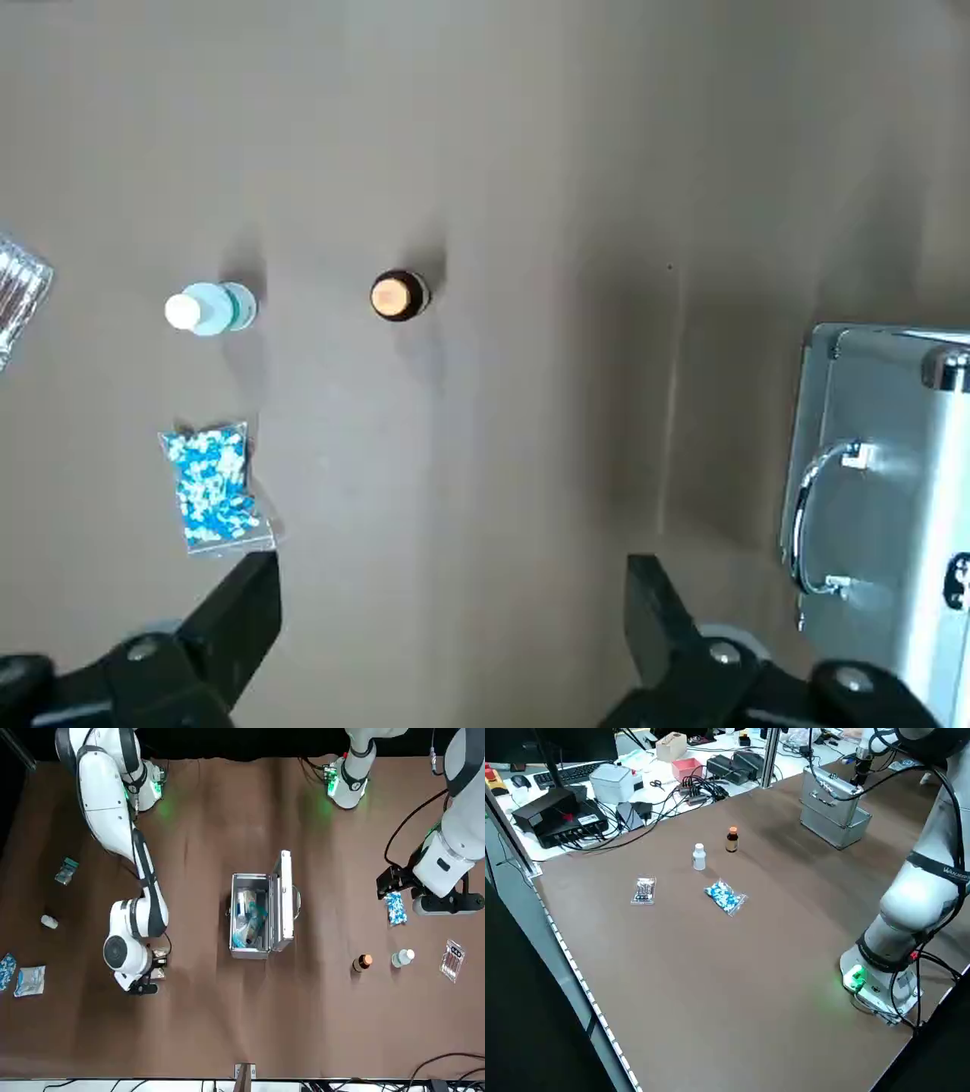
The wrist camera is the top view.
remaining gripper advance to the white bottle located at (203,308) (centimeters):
33
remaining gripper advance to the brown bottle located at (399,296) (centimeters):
33
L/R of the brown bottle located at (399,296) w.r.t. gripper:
left
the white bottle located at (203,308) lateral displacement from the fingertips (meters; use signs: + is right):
-0.23
